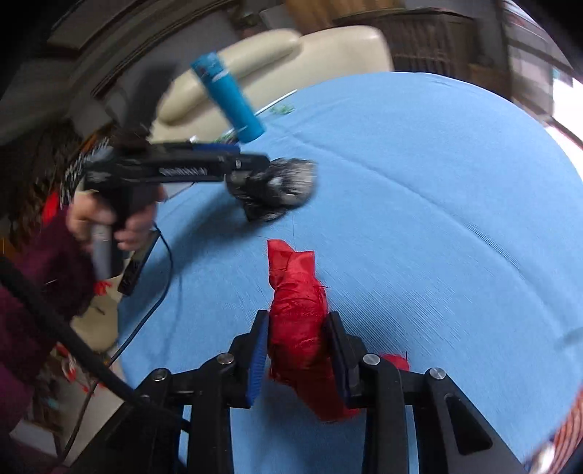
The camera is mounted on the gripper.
the surface at (382,208) depth (from camera):
18.9 centimetres.
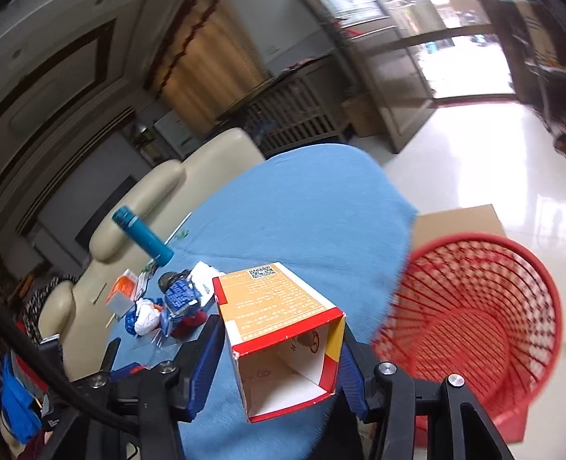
the surface at (121,313) depth (from camera):
60.6 centimetres.
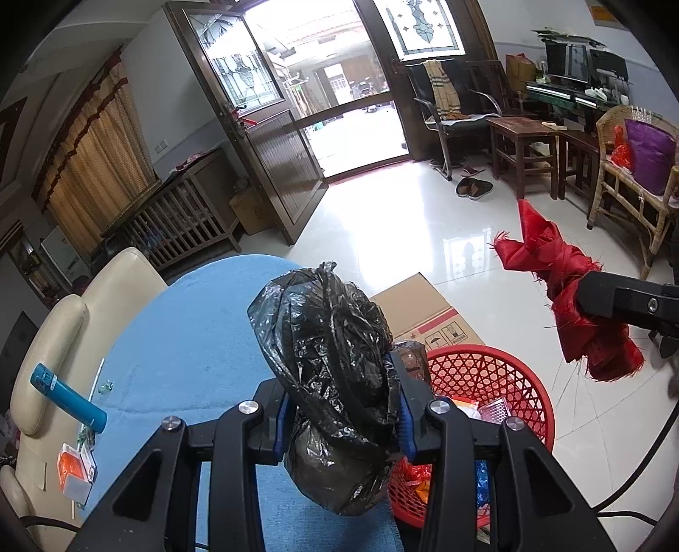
the surface at (216,204) depth (from camera):
189.4 centimetres.
